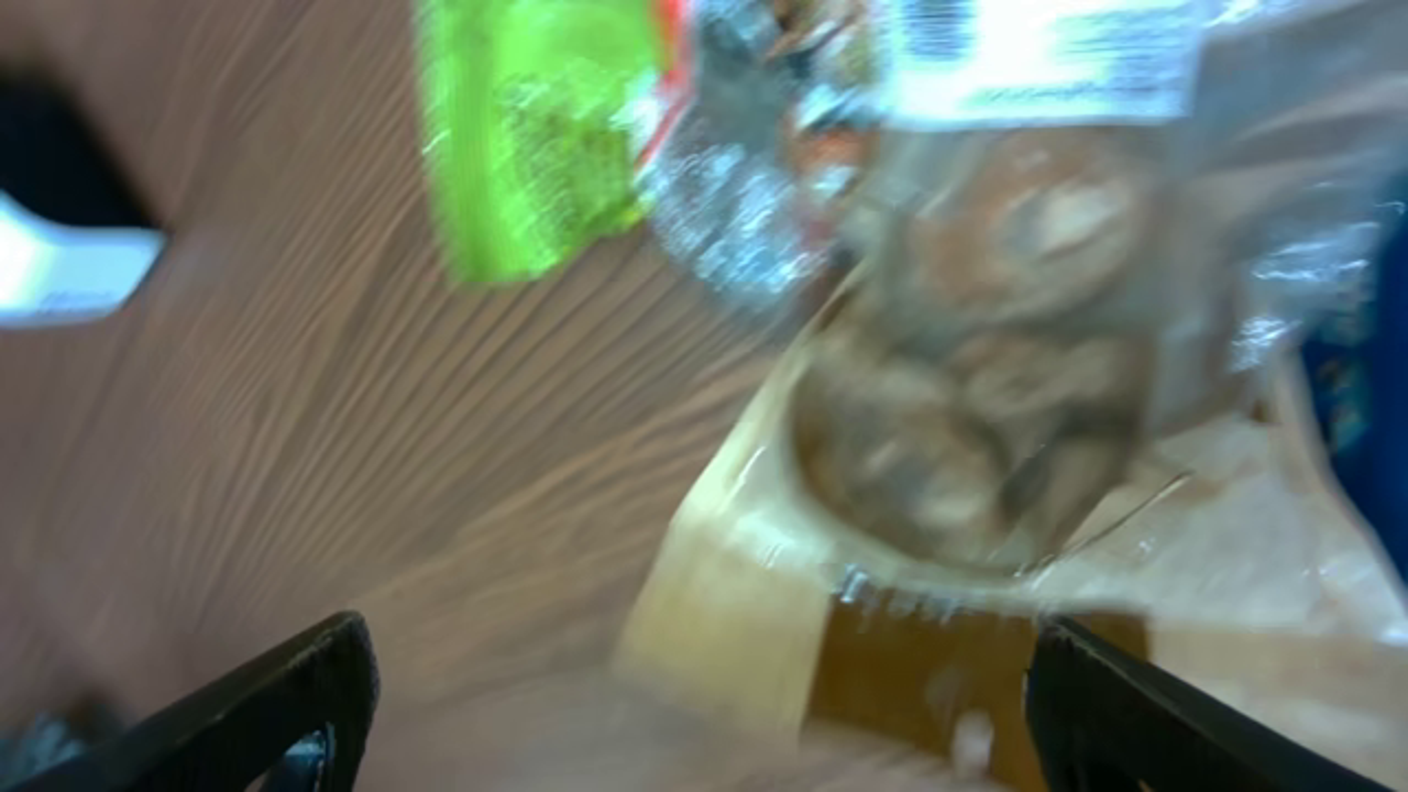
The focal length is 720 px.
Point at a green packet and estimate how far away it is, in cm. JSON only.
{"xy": [535, 64], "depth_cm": 18.6}
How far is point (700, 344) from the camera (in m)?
0.248
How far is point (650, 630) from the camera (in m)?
0.311
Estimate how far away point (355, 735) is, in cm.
9.0
